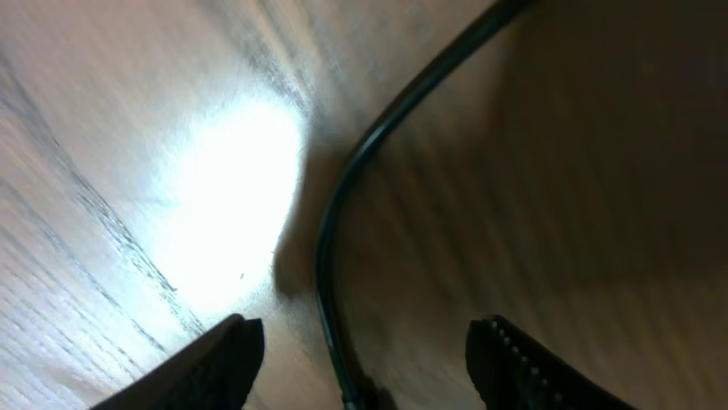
Which is the more faraway one, the spot at x=472, y=202 or the spot at x=274, y=382? Answer in a sentence. -> The spot at x=274, y=382 is farther.
the depth at the spot at x=313, y=65? Tell me briefly. -> Maybe 8.4 centimetres.
What distance is the spot at x=633, y=211 from the camera at? Answer in a sentence. -> It's about 9.3 centimetres away.
Could you estimate how far the spot at x=501, y=262 is from the camera? Tell me briefly. -> Looks like 10.0 centimetres.
the spot at x=120, y=157 further than 20 centimetres from cam
Write 1 for yes and 0 for no. -> 0
Measure the straight-line distance from the spot at x=120, y=157 to the spot at x=313, y=65. Tell me briefly. -> About 5.6 centimetres, straight-line.
